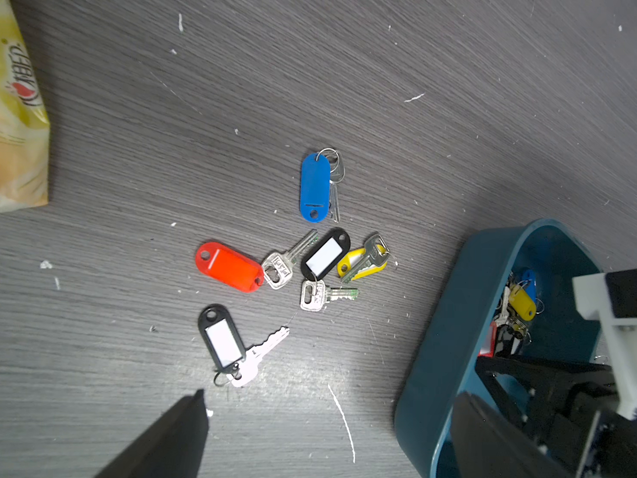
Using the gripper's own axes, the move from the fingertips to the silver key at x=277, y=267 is 3.4 cm to the left, 2.2 cm down and 12.9 cm forward.
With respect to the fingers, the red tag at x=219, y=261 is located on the left.
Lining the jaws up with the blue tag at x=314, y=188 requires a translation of 0.6 cm to the left and 2.8 cm up.
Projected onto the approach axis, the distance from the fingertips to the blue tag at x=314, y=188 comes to 15.6 cm.
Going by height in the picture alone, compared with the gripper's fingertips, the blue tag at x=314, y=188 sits higher.
